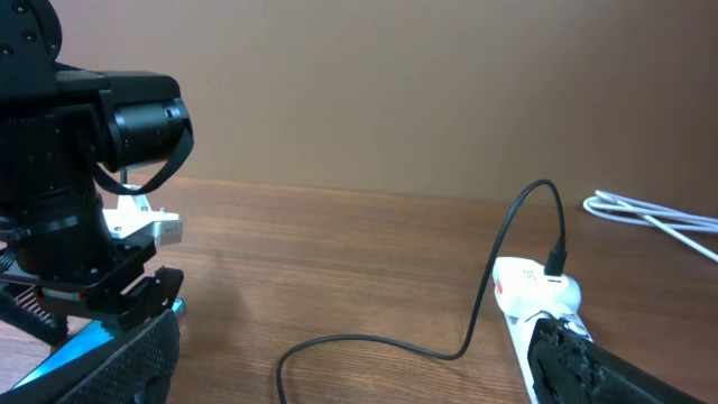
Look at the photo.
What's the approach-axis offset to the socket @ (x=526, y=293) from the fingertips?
approx. 19.3 cm
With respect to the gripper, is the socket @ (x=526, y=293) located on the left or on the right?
right
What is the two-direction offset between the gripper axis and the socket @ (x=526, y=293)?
15.4 cm right, 14.1 cm down
